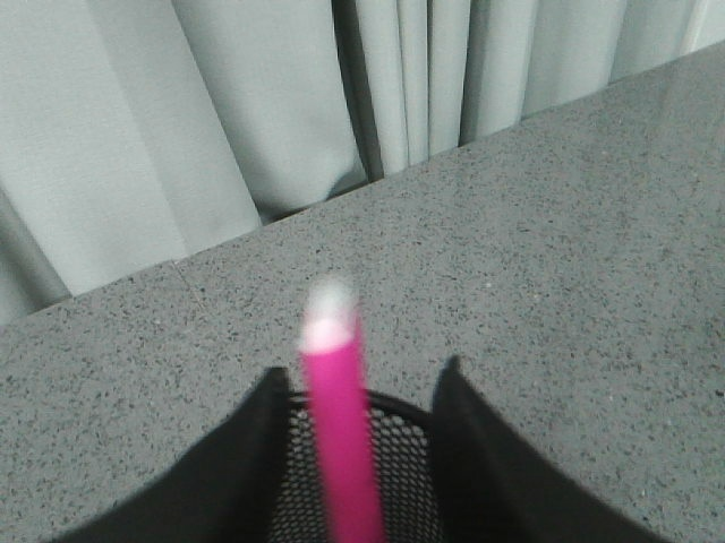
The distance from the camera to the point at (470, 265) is 33.9 cm.
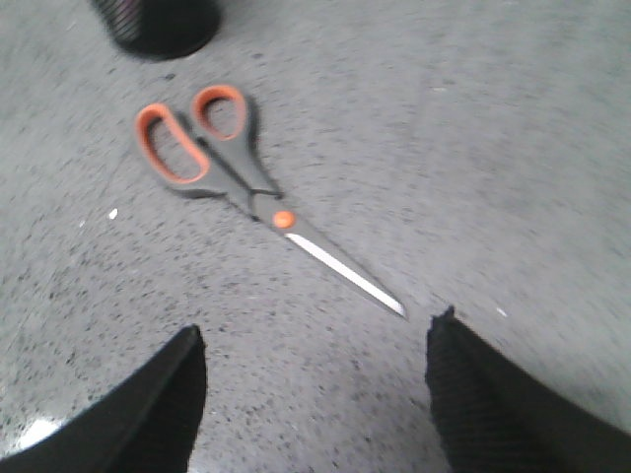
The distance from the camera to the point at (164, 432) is 8.4 cm.
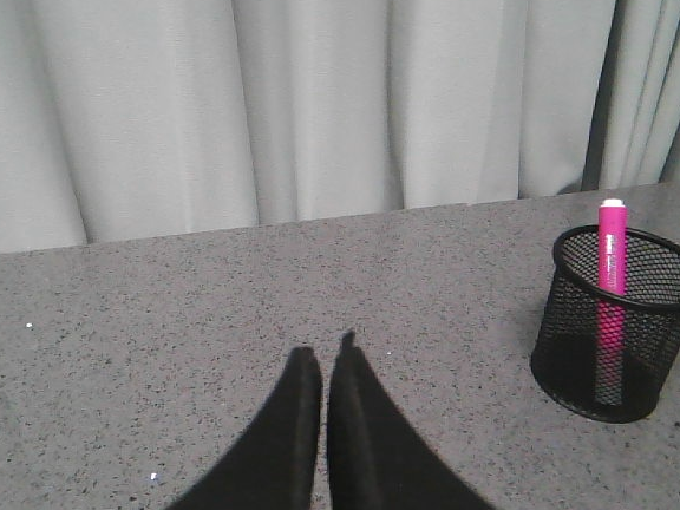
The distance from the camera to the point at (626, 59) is 59.1 cm.
